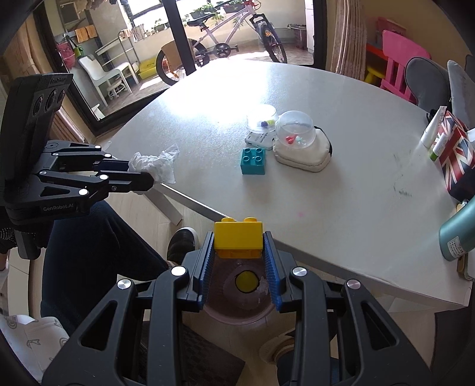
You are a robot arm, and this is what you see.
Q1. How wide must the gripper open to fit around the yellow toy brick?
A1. The yellow toy brick: about 3.2 cm.

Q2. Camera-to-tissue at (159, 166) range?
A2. Roughly 15.5 cm.

